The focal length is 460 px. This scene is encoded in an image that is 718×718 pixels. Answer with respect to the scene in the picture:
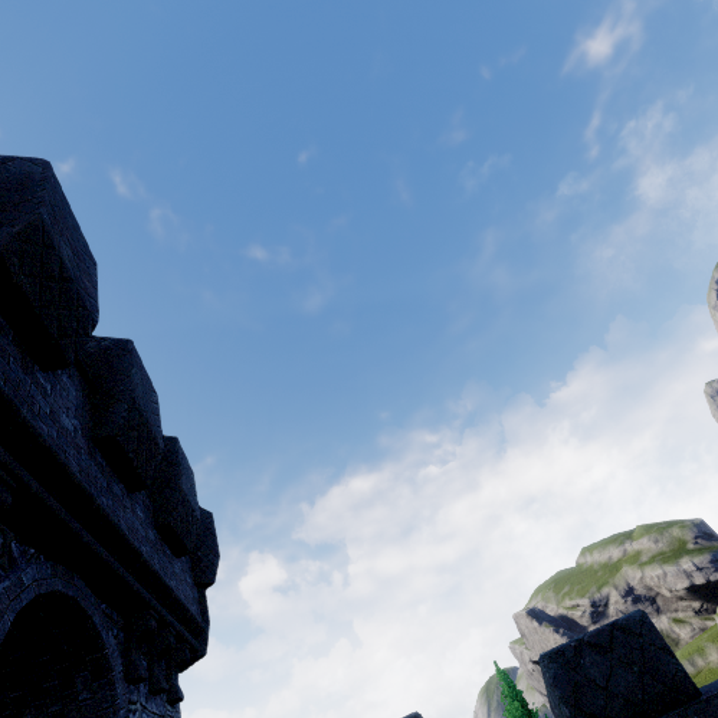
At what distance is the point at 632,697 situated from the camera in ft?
14.9

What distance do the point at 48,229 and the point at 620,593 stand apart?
288 ft

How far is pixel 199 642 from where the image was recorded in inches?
344

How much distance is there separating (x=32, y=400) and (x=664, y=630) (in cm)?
8535

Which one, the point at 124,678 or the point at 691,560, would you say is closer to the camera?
the point at 124,678

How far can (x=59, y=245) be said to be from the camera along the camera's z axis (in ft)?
15.4

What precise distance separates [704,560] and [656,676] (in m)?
77.3

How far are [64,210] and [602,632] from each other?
300 inches

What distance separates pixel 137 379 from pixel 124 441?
40.0 inches

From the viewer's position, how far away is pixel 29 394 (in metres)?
4.35

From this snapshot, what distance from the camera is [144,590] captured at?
632 cm

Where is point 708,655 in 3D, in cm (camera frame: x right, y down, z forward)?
(4180, 3567, 5104)

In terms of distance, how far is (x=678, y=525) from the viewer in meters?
71.6

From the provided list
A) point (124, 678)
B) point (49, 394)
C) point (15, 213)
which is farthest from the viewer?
point (124, 678)

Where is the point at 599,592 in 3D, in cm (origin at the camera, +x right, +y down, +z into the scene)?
(3963, 3882, 7173)

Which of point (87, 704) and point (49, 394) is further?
point (87, 704)

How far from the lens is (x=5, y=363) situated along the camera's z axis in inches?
160

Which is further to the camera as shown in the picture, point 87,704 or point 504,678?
point 504,678

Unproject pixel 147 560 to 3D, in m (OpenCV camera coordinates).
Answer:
(-3.00, 2.90, 6.35)

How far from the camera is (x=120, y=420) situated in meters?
5.87

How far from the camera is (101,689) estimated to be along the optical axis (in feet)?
17.4

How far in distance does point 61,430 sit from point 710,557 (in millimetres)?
82211

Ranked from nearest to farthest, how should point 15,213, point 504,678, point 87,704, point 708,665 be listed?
point 15,213
point 87,704
point 504,678
point 708,665
